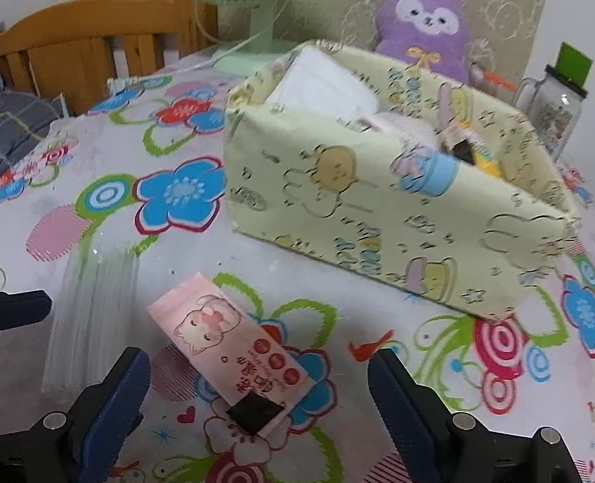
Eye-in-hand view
> What is the depth value of the pink pack near (232, 343) (cm)?
approx. 16.1 cm
> What's the distance from my viewpoint to the spot at (366, 151) (cm)?
approx. 14.1 cm
> Is the spot at (128, 71) nearer to the camera than the spot at (320, 308), or the other way round?
the spot at (320, 308)
> Can you tell if the spot at (483, 194) is closer to the camera than the spot at (64, 166)?
yep
> How much distance lies between the spot at (483, 194) and the pink pack near (232, 343), point to point (cm)?
approx. 14.2 cm
> Quick one: the spot at (450, 279) nearer the lens than the spot at (227, 470)?
nope
> how far is it the spot at (366, 151) to the spot at (64, 166)
Report lengths in cm.
approx. 28.5 cm
